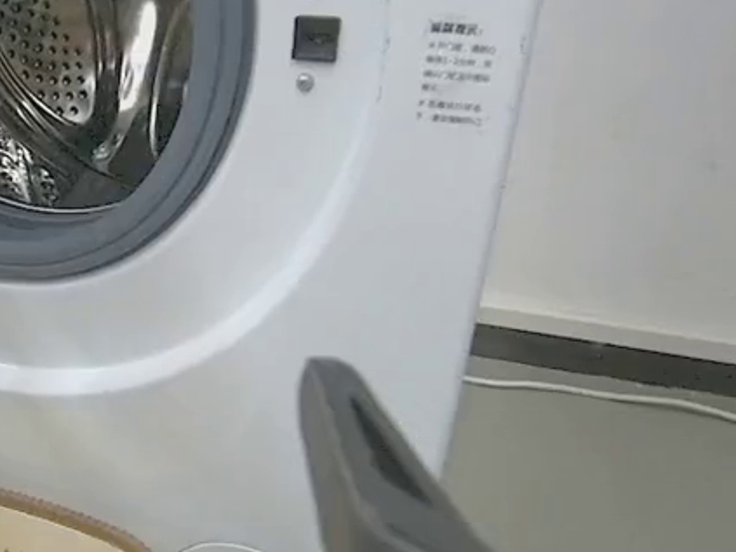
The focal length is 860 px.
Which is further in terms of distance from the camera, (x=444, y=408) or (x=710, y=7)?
(x=710, y=7)

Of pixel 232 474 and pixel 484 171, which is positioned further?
pixel 232 474

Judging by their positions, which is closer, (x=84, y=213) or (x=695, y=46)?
(x=84, y=213)

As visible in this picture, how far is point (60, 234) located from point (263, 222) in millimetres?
137

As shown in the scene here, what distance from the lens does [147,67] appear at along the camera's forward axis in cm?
83.3

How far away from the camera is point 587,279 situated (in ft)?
3.448

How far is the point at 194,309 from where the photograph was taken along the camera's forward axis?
0.518 meters

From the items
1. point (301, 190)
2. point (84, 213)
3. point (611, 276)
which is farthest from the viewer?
point (611, 276)

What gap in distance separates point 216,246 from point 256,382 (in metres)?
0.085

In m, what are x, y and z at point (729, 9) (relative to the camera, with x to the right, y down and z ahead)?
(0.316, -0.240, 0.915)

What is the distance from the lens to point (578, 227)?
3.366 ft

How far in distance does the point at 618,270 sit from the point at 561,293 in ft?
0.202

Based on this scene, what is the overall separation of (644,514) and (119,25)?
686 millimetres

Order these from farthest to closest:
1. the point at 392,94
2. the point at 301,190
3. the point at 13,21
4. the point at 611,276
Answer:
the point at 611,276 → the point at 13,21 → the point at 301,190 → the point at 392,94

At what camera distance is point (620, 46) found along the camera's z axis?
0.940 m

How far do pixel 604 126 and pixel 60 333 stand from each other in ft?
2.085

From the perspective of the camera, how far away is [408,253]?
0.465 m

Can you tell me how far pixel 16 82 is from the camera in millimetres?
798

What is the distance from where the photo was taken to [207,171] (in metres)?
0.482

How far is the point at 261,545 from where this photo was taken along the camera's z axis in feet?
1.888

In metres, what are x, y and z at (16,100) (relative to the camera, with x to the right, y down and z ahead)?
(-0.339, -0.179, 0.803)

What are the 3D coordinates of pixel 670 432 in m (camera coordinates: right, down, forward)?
(0.311, 0.169, 1.030)

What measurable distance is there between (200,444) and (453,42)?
28.4 cm
